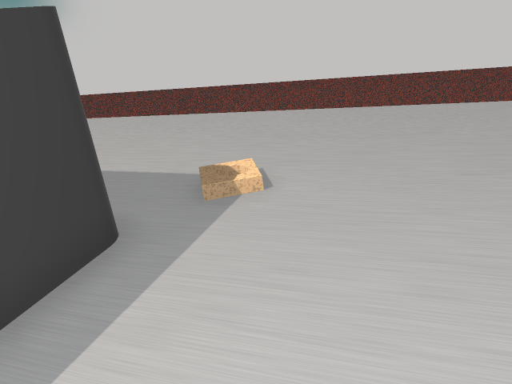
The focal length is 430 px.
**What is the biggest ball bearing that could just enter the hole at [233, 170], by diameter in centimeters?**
3.2

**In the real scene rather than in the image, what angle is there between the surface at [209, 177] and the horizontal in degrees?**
0

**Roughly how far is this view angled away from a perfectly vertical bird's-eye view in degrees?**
67

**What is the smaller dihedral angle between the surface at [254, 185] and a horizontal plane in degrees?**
90

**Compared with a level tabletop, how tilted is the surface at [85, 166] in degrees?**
90

